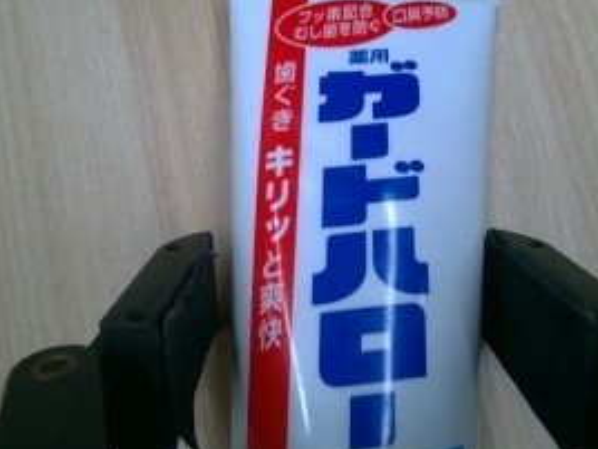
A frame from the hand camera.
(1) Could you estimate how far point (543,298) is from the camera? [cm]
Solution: 7.2 cm
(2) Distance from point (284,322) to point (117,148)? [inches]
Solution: 2.4 in
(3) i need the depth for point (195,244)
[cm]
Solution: 8.5 cm
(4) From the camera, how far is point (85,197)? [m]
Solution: 0.112 m
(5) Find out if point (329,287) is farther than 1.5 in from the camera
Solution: yes
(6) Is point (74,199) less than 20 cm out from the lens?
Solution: yes
